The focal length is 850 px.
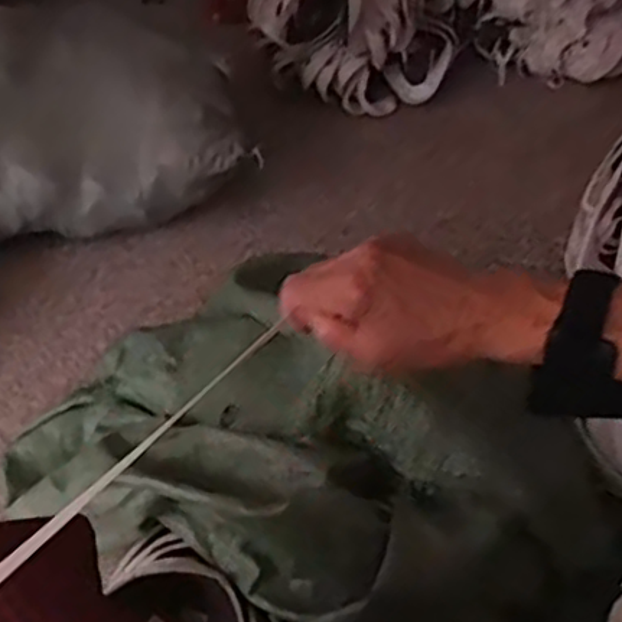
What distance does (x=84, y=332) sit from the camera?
4.216ft

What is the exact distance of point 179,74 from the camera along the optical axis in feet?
4.502

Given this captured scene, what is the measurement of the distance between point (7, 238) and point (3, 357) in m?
0.230

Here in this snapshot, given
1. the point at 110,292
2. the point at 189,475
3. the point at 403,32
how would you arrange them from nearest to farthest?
the point at 189,475
the point at 110,292
the point at 403,32

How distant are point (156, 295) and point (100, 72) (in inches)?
14.94

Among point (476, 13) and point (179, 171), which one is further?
point (476, 13)

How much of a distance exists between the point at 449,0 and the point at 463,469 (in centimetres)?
127.8

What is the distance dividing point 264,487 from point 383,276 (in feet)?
1.214

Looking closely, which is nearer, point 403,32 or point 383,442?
point 383,442

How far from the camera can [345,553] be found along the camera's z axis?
703 mm

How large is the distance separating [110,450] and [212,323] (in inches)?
10.27

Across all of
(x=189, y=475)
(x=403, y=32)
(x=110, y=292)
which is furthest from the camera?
(x=403, y=32)

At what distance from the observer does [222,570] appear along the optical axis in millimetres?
795

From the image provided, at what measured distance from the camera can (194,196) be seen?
4.621ft

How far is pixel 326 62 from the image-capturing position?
1.711m

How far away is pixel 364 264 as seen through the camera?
485 millimetres

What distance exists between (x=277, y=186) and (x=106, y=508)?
79.9 centimetres

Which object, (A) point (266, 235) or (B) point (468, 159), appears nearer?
(A) point (266, 235)

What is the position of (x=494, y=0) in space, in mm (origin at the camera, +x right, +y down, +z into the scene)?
(366, -623, 1733)

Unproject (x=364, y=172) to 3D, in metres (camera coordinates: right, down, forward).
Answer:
(0.093, -0.245, 1.509)

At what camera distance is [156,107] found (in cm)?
137.8

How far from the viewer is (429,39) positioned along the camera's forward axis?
5.618ft

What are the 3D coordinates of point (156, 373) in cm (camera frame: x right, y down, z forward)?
(-18.7, 7.5, 101.1)
